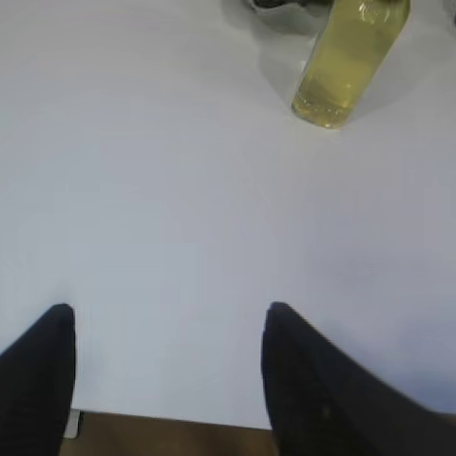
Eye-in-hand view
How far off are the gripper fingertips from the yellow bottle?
37.1 cm.
